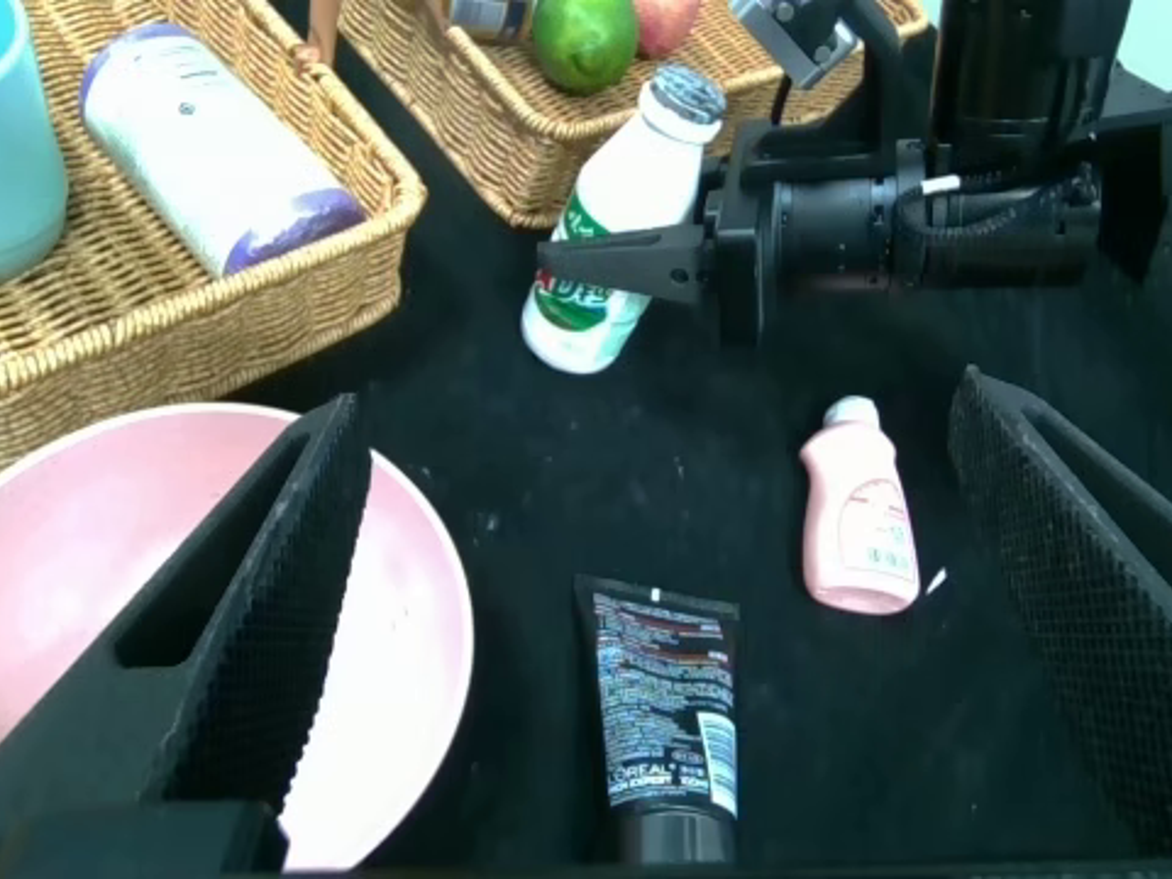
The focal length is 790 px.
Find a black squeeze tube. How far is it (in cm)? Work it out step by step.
Position in the image: (655, 633)
Endpoints: (601, 720), (733, 720)
Size in pixels = 733 - 601 = 132 px
True size ≈ 5.1 cm
Distance = focal length × true size / size in pixels = 790 × 5.1 / 132 = 30.5 cm
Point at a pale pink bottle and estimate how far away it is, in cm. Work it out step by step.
Position in the image: (863, 565)
Endpoints: (810, 506), (905, 504)
Size in pixels = √((905 - 810)² + (506 - 504)²) = 95 px
True size ≈ 4.7 cm
Distance = focal length × true size / size in pixels = 790 × 4.7 / 95 = 39.1 cm
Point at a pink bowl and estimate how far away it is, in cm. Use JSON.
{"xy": [54, 540], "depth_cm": 23.9}
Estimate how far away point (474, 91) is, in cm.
39.8
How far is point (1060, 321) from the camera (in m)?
0.555
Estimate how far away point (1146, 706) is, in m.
0.079
